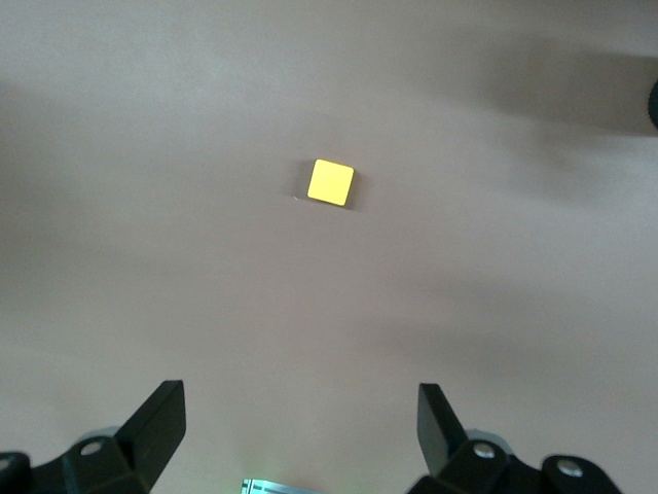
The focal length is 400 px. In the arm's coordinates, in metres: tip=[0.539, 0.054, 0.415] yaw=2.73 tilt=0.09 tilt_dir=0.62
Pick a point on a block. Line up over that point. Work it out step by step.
Block: at (331, 182)
Going straight down, the gripper lands at: (334, 233)
Error right in the image ~ -0.002 m
Error up in the image ~ 0.074 m
Image right, in the arm's axes = (cos(yaw), sin(yaw)) = (cos(2.73), sin(2.73)) = (-0.916, 0.400)
Image up, in the arm's axes = (-sin(yaw), cos(yaw)) = (-0.400, -0.916)
Move = error right * image right + error up * image up = -0.002 * (-0.916, 0.400) + 0.074 * (-0.400, -0.916) = (-0.028, -0.069) m
Goal = tip + move = (0.539, 0.054) + (-0.028, -0.069) = (0.511, -0.015) m
Length of the move = sqrt((-0.028)**2 + (-0.069)**2) = 0.074 m
Lined up to begin with (within 0.02 m)? 0.074 >= 0.02, so no
